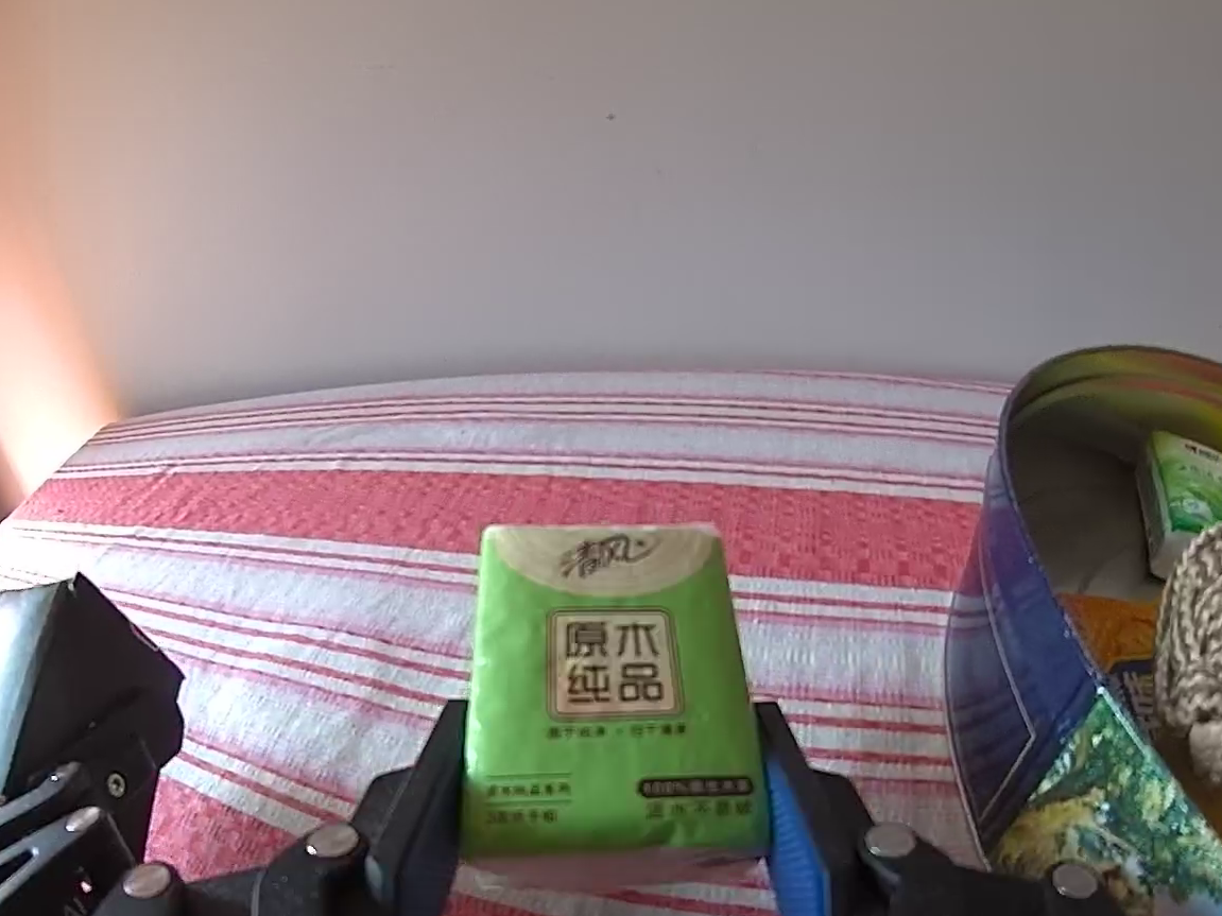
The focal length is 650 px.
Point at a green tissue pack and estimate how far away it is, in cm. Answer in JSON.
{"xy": [612, 721], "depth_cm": 9.6}
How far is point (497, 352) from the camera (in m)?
0.363
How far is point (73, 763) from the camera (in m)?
0.095
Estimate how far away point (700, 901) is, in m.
0.131
